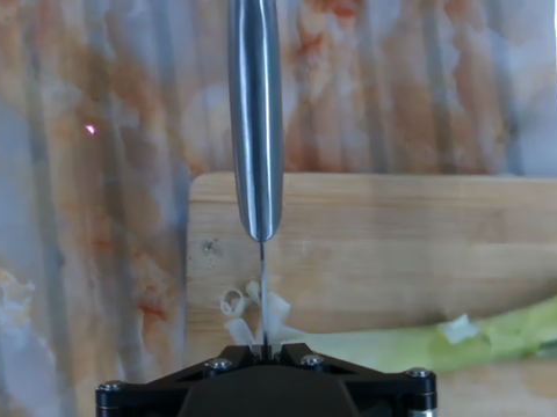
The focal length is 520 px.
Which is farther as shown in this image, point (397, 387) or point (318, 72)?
point (318, 72)

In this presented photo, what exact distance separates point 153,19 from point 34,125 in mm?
96

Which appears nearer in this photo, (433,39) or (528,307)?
(528,307)

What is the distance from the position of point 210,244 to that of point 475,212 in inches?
6.02

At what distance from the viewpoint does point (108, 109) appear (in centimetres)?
31.6

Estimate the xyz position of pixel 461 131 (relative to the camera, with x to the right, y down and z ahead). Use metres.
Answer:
(0.110, -0.047, 0.320)

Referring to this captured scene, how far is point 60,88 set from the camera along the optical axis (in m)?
0.316

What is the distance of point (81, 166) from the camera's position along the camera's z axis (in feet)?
1.032

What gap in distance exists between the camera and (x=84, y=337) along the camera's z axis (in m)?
0.310

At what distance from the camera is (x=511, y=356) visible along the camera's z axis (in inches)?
11.69

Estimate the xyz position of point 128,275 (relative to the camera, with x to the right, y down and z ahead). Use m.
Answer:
(-0.090, 0.040, 0.313)

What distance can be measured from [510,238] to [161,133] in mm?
213

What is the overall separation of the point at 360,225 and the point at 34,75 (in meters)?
0.214

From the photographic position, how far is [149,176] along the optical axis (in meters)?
0.315

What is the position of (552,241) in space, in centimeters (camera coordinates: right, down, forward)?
(15.7, 1.9, 30.4)

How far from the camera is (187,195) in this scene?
0.315 m

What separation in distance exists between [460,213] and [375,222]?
4.9cm

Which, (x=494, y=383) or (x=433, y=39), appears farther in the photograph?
(x=433, y=39)

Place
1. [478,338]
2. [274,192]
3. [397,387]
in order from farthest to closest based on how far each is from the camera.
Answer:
[478,338] → [274,192] → [397,387]

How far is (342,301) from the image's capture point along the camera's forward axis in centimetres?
29.7

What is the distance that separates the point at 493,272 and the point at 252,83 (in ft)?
0.694

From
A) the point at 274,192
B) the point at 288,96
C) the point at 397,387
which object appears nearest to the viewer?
the point at 397,387

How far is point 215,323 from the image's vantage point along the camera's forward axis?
0.293m
